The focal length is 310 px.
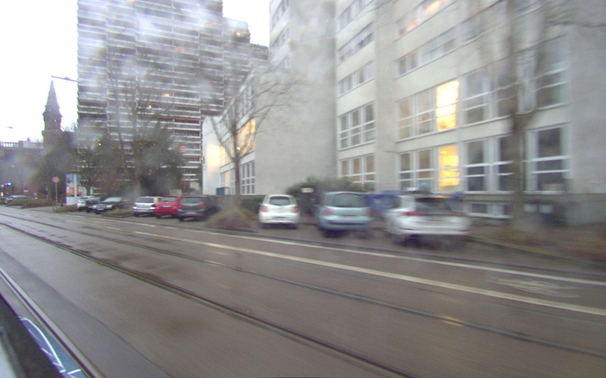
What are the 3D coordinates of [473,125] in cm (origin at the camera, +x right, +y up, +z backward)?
(957, 333, -1716)

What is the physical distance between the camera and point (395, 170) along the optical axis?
22905 mm

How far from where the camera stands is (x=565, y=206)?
42.0ft

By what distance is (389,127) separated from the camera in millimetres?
22807

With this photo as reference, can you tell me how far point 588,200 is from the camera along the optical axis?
1308cm

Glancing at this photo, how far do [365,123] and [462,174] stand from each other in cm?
840

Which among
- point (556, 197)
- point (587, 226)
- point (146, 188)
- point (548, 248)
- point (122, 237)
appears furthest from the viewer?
point (146, 188)

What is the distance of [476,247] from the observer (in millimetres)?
8527

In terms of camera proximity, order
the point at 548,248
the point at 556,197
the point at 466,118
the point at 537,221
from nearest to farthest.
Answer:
the point at 548,248 → the point at 537,221 → the point at 556,197 → the point at 466,118

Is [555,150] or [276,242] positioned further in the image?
[555,150]

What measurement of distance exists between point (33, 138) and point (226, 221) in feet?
164

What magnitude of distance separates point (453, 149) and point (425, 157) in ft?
12.5

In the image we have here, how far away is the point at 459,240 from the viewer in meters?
7.82

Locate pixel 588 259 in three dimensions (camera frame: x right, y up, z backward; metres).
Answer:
(5.82, -1.39, -6.31)

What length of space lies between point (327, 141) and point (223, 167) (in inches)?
651

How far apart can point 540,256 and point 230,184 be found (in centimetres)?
3208

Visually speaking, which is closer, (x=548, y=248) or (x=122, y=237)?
(x=548, y=248)

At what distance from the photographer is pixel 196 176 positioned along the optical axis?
62049 millimetres

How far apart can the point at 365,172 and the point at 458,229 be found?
16065 mm

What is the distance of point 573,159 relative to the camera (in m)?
13.0

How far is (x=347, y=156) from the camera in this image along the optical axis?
26.1m

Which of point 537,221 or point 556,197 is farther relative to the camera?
point 556,197

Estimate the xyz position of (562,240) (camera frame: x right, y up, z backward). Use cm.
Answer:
(726, -140, -866)
